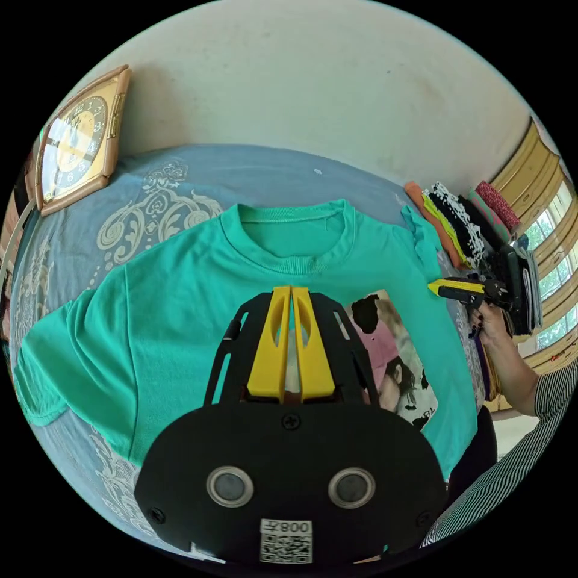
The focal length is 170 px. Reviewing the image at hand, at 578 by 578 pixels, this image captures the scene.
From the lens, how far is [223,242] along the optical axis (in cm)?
25.0

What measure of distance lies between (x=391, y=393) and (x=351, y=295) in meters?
0.186

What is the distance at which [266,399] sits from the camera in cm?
6.1

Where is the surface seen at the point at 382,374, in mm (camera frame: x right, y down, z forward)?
(153, 132, 241)

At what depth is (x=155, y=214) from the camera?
24.4cm

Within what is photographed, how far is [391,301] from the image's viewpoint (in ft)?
1.013

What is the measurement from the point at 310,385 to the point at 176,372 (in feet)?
0.607

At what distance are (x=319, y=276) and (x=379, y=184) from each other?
2.112 ft

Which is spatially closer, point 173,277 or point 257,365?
point 257,365

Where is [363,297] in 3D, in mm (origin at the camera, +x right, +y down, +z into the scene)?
(133, 4, 293)

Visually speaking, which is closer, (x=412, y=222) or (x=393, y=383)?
(x=393, y=383)

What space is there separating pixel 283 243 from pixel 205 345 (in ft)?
0.674

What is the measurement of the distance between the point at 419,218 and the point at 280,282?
636 mm

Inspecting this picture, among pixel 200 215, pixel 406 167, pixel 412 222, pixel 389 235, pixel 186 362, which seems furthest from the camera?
pixel 406 167

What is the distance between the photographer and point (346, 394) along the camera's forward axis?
0.059 m

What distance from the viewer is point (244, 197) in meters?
0.315

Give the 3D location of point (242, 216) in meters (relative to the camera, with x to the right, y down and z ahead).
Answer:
(-0.085, -0.140, 0.278)

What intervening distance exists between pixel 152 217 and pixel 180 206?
62 mm

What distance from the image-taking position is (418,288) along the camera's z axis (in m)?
0.355

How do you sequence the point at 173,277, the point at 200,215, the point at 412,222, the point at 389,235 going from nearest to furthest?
the point at 173,277, the point at 200,215, the point at 389,235, the point at 412,222

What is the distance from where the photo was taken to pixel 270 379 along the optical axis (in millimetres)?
65

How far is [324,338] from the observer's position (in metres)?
0.083

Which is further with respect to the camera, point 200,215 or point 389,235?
point 389,235
